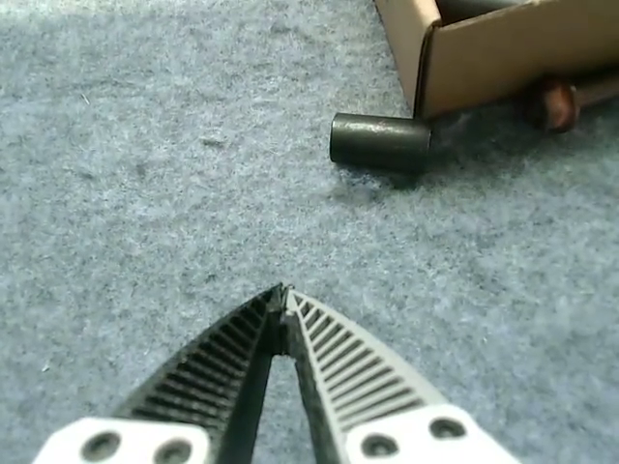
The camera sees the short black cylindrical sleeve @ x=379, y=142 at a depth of 15 centimeters.
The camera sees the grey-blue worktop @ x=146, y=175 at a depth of 18 centimeters.
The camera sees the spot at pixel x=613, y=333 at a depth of 14 centimeters.
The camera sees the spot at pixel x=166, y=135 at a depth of 18 centimeters.
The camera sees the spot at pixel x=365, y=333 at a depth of 11 centimeters.
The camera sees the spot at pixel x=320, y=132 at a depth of 17 centimeters.
